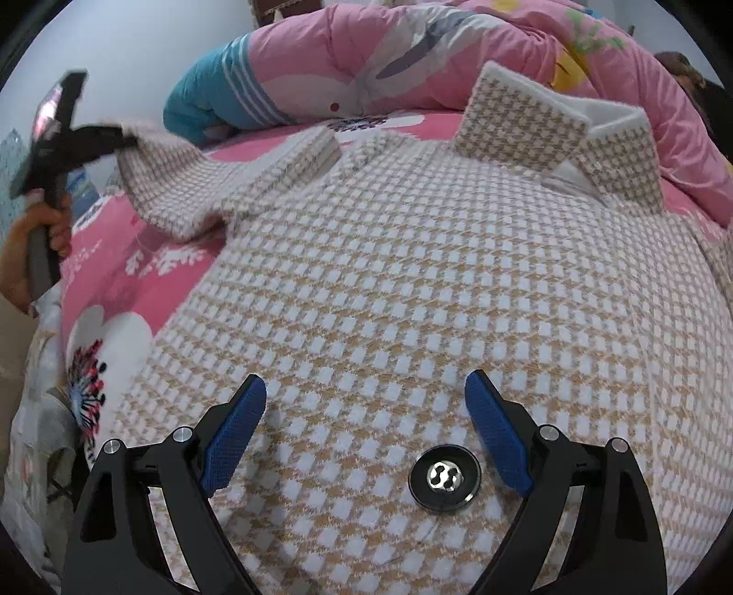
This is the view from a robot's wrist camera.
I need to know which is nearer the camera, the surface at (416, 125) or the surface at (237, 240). The surface at (237, 240).
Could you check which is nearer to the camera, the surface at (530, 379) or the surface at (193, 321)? The surface at (530, 379).
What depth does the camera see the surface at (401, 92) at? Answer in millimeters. About 434mm.
